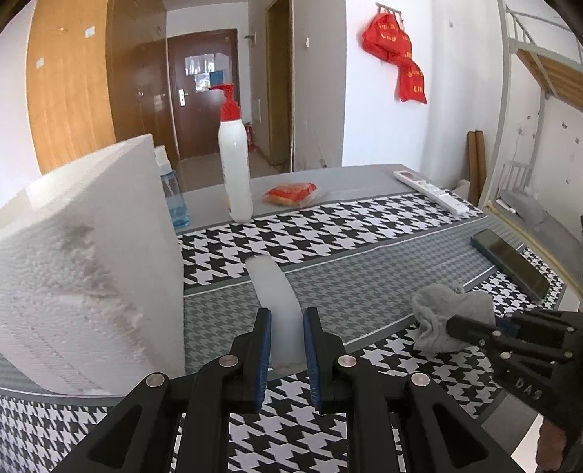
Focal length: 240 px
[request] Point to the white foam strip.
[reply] [275, 293]
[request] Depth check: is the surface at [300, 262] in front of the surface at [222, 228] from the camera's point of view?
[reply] yes
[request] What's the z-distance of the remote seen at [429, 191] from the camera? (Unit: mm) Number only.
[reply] 403
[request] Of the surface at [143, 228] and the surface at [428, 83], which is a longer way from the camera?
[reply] surface at [428, 83]
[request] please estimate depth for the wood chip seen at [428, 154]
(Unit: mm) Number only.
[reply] no wood chip visible
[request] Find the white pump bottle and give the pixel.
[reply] [235, 168]
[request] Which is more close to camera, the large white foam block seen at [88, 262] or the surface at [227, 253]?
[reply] large white foam block seen at [88, 262]
